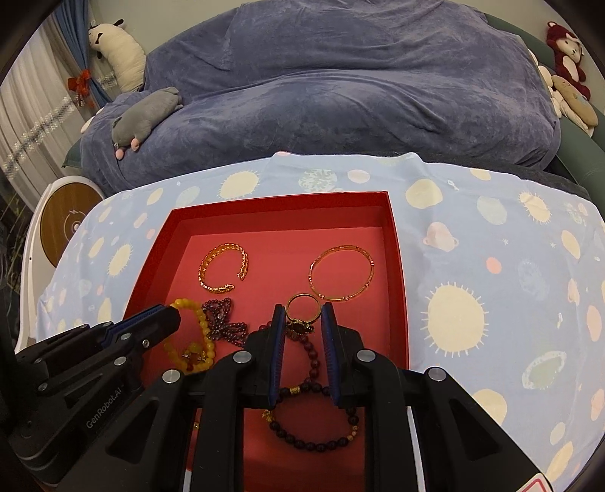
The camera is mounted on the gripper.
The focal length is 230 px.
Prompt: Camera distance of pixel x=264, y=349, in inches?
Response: Depth: 3.4 in.

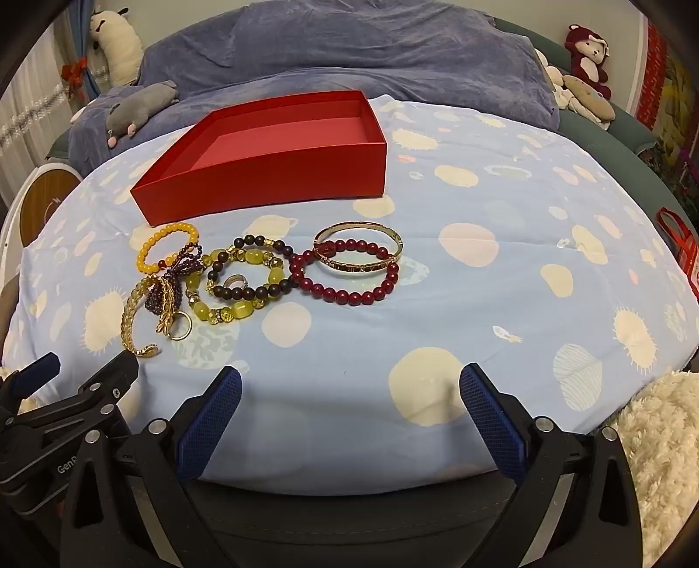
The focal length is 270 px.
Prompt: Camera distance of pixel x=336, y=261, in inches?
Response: Depth: 7.2 in.

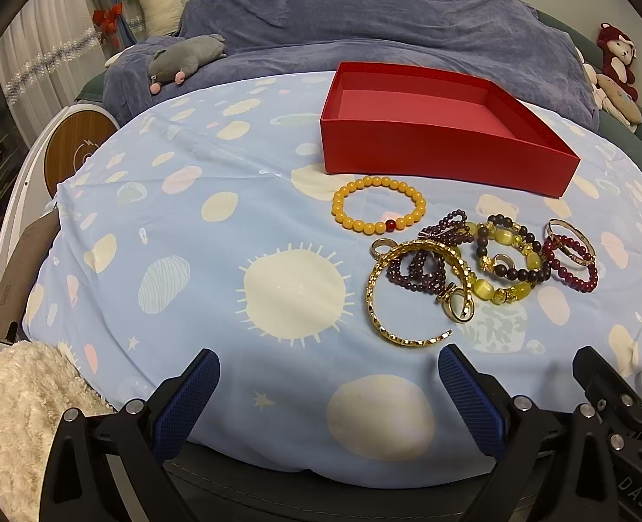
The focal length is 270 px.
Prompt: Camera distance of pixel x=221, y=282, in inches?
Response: Depth: 6.3 in.

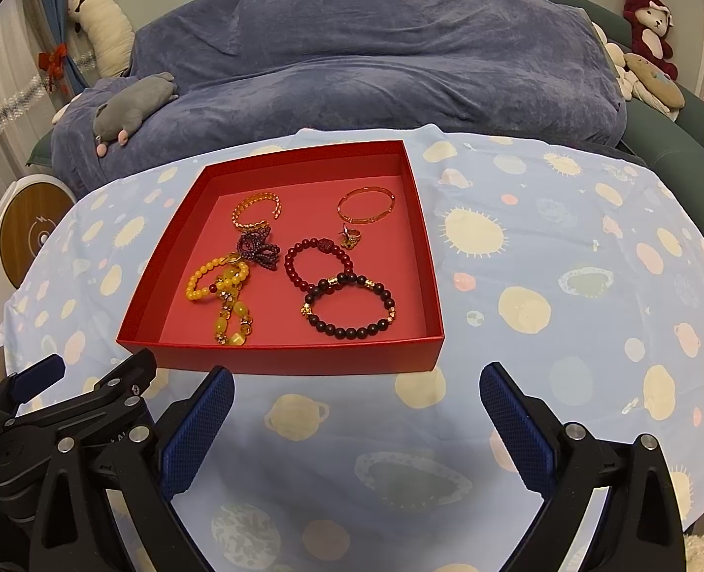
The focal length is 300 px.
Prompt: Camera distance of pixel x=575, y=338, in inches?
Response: Depth: 7.7 in.

